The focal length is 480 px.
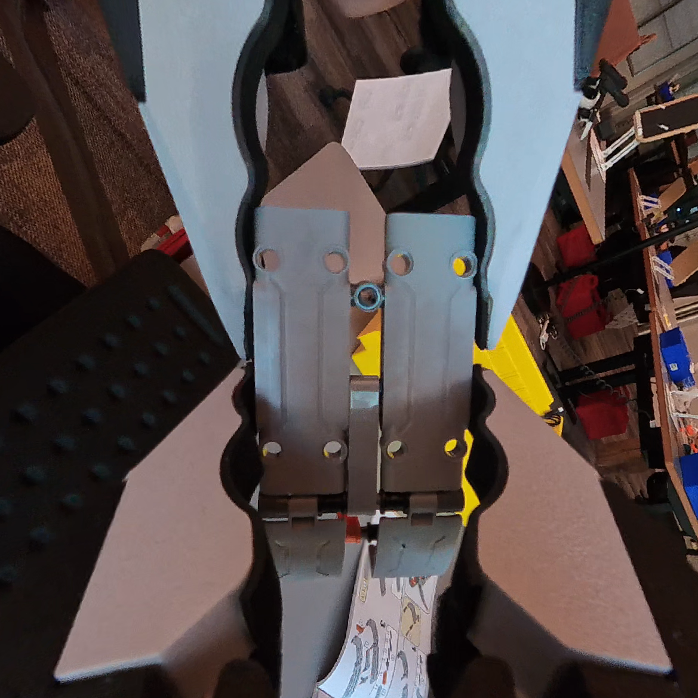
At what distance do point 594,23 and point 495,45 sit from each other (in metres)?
0.020

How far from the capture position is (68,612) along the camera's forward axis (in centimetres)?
6.5

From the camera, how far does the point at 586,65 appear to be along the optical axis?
0.347 feet

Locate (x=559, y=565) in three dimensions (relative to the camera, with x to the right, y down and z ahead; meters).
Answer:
(0.033, 0.034, 0.068)

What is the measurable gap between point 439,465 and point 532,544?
0.178ft

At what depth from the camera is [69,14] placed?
50.27 inches

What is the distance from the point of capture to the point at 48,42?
3.961ft

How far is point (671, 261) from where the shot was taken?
11.688 feet

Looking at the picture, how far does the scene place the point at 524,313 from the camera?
10.501ft

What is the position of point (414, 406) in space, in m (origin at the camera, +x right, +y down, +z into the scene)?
(0.018, 0.017, 0.125)

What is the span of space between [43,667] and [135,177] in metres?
1.350

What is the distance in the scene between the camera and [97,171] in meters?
1.183

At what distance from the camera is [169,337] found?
334mm

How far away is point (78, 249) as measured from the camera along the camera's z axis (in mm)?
1083

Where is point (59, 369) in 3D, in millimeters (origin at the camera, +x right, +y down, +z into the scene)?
(-158, 16, 276)
